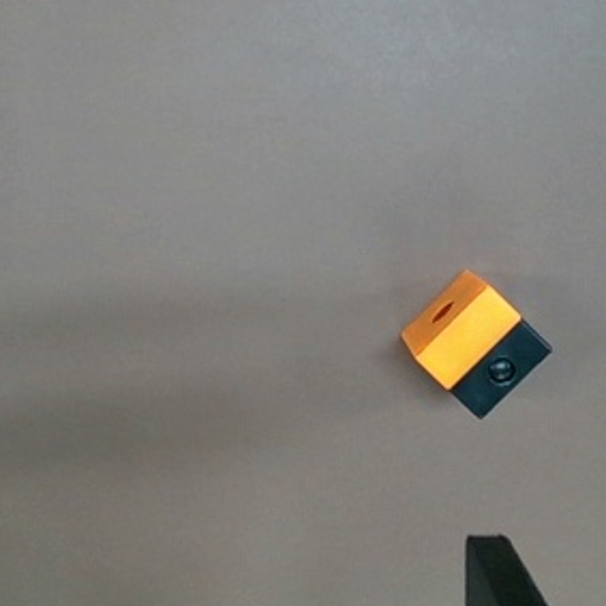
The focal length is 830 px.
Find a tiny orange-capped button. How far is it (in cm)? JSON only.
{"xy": [470, 317], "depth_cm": 56.2}
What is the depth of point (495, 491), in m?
0.660
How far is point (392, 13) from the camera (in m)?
0.611
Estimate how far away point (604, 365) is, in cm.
64.5
